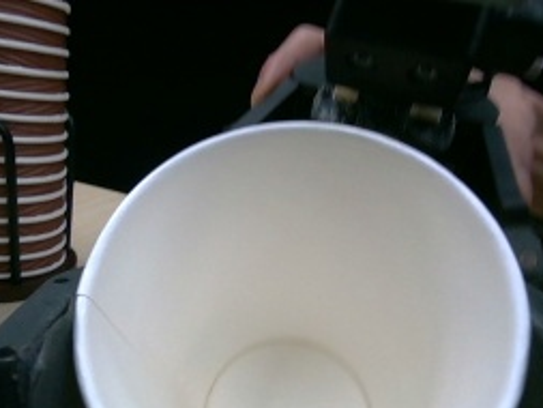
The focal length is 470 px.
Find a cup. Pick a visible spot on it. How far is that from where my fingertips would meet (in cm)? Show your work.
Where the fingertips would meet: pixel (280, 289), depth ≈ 11.4 cm
Cup: pixel (301, 323), depth ≈ 13.1 cm
Ahead = object depth − fingertip depth = 13.1 − 11.4 = 1.7 cm
Right of the fingertips ≈ 0.8 cm
Down from the fingertips ≈ 1.1 cm
Straight-line distance = √(ahead² + right² + down²) = √(1.7² + 0.8² + 1.1²) = 2.2 cm
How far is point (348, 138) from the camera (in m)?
0.089
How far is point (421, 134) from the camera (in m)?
0.158
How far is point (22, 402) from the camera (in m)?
0.067
